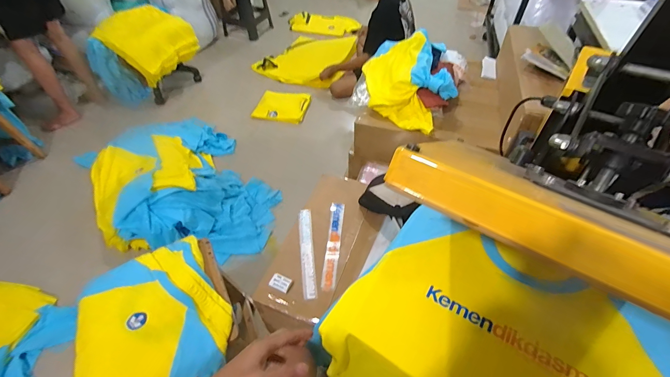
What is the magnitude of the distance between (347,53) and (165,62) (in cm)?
141.4

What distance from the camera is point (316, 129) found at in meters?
1.978

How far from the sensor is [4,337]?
1.154 meters

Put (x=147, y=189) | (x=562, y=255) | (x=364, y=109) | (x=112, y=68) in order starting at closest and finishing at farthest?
(x=562, y=255)
(x=364, y=109)
(x=147, y=189)
(x=112, y=68)

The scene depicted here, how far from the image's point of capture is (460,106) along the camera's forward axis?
1110mm

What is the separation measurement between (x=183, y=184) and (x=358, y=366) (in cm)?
115.6

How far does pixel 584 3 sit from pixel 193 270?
149.3 cm

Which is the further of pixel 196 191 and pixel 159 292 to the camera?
pixel 196 191

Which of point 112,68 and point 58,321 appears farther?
point 112,68

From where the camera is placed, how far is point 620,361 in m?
0.407

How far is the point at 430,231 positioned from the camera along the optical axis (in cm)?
55.1

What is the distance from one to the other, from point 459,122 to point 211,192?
1.097 m

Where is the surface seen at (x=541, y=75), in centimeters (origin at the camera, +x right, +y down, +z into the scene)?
(61.8, -33.7, 94.2)

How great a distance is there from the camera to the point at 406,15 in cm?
203.7

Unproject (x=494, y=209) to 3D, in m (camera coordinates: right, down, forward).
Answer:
(0.124, 0.016, 0.245)

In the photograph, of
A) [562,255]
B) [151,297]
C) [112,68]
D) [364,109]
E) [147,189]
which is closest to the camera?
[562,255]

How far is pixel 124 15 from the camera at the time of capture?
208.5 cm

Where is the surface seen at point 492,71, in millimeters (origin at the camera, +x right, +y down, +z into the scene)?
(625, -465, 1251)

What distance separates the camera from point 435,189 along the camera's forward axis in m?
0.260

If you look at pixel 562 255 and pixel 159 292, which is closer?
pixel 562 255

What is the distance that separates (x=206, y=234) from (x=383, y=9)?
5.563 feet

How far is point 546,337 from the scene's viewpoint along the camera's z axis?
43.5 centimetres

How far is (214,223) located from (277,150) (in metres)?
0.633
